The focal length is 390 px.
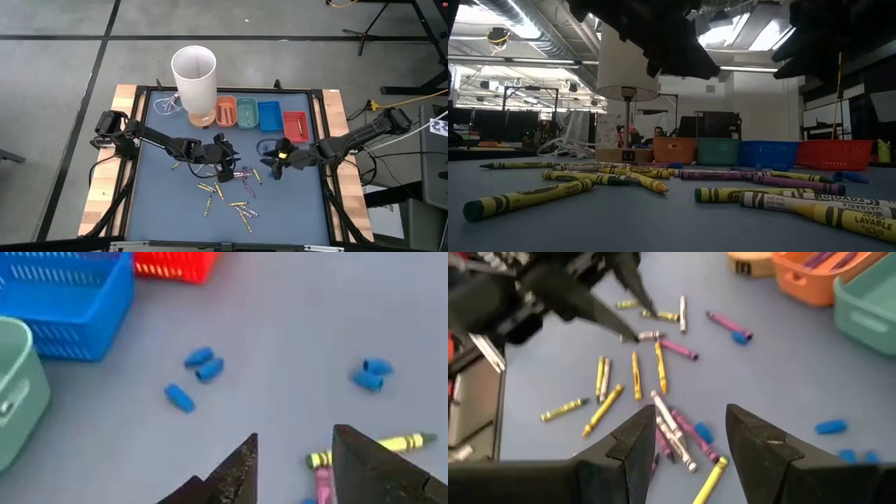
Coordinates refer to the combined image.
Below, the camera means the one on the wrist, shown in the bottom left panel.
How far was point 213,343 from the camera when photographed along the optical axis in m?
0.33

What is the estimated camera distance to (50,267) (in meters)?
0.38

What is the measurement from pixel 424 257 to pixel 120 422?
328 millimetres

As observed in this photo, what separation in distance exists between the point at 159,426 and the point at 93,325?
87mm

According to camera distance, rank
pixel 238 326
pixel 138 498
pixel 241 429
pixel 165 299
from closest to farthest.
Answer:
1. pixel 138 498
2. pixel 241 429
3. pixel 238 326
4. pixel 165 299

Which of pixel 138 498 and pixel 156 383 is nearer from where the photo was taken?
pixel 138 498

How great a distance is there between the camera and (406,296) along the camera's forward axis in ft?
1.14

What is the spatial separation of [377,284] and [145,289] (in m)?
0.22

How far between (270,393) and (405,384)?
0.10 m

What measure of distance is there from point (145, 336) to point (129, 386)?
0.174 feet

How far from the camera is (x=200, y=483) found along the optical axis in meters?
0.07

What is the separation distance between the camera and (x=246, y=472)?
2.96 inches

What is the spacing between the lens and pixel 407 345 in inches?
12.22

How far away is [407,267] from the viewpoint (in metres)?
0.37

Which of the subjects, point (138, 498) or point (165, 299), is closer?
point (138, 498)

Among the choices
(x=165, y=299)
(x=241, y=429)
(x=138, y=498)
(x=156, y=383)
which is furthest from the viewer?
(x=165, y=299)

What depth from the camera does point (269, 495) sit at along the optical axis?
24.4 cm

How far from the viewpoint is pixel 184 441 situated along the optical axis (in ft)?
0.89

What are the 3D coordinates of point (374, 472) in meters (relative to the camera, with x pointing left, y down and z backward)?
(-0.029, 0.018, -0.074)

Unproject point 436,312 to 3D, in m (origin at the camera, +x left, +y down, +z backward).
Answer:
(-0.187, -0.058, -0.332)

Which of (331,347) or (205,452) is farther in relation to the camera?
(331,347)

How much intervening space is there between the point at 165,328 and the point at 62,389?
0.10 meters

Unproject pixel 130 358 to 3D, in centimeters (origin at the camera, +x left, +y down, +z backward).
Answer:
(7.6, -1.6, -32.5)
